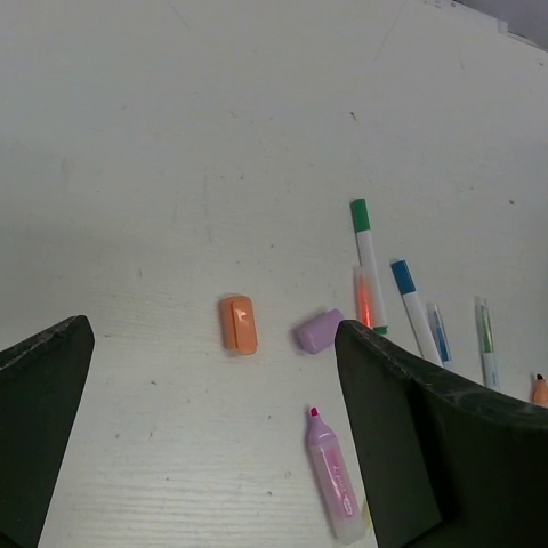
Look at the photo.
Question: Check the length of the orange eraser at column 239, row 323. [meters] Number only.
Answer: 0.046

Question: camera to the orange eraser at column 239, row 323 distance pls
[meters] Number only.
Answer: 0.339

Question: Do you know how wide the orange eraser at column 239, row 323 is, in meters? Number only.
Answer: 0.025

